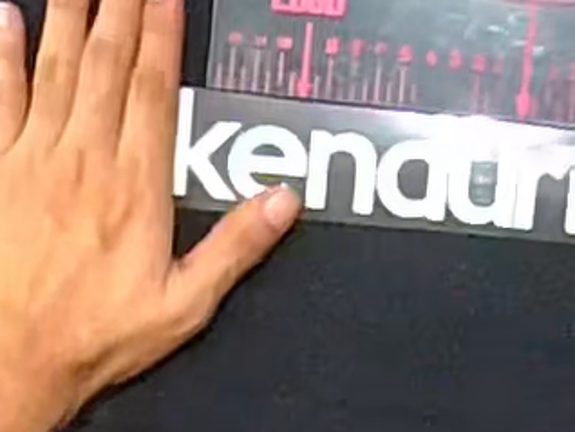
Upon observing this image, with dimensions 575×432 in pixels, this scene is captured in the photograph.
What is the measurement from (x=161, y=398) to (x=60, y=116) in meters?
0.125

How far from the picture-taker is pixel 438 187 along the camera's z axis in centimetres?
44.6

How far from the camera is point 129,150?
0.440m

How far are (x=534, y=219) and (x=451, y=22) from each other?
8.8 cm

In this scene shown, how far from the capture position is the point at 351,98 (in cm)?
45.0

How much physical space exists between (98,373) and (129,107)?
0.346ft

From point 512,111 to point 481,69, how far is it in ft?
0.069

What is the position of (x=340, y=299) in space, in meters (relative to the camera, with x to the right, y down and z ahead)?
(0.023, 0.035, 0.457)

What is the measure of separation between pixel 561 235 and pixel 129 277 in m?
0.176

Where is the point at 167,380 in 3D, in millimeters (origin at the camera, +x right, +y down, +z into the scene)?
(-51, 70, 470)

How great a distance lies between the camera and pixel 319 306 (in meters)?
0.459

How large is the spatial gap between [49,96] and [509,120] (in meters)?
0.184

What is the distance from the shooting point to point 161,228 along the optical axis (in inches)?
17.31

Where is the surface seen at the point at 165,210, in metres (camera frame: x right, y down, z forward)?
(-0.048, -0.002, 0.444)

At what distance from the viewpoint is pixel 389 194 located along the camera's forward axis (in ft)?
1.475

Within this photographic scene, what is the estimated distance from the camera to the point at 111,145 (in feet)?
1.444

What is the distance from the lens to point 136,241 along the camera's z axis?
434mm

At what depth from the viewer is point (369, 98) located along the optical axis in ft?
1.474
